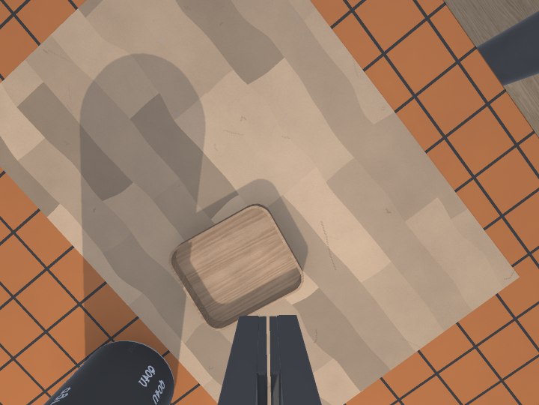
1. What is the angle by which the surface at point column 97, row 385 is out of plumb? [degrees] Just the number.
0
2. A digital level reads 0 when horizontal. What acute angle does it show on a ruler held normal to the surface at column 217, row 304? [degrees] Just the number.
90
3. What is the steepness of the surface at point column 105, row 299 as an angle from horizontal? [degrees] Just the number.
0
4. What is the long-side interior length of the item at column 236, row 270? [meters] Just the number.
0.071
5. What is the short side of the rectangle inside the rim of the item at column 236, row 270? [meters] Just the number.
0.061
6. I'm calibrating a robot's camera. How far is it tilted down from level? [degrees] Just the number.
83
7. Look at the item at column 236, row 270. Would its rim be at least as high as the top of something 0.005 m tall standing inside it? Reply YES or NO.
YES
